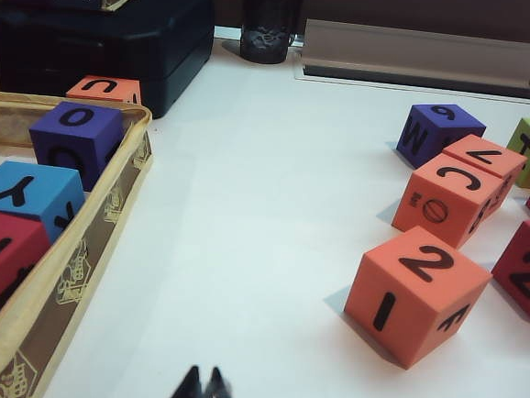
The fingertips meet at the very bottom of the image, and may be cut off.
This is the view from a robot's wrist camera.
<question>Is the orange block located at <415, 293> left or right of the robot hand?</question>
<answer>Right, no doubt.</answer>
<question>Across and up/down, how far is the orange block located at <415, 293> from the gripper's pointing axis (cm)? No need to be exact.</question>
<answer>Shift 10 cm to the right and 6 cm down.</answer>
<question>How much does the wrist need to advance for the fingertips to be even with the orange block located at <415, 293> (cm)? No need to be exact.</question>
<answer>About 10 cm, forward only.</answer>
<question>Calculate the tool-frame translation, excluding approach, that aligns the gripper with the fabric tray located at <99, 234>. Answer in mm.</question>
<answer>The sideways and vertical offset from the gripper's axis to the fabric tray located at <99, 234> is 86 mm to the left and 62 mm down.</answer>
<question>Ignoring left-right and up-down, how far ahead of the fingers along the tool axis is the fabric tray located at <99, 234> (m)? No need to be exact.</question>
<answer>0.17 m forward.</answer>
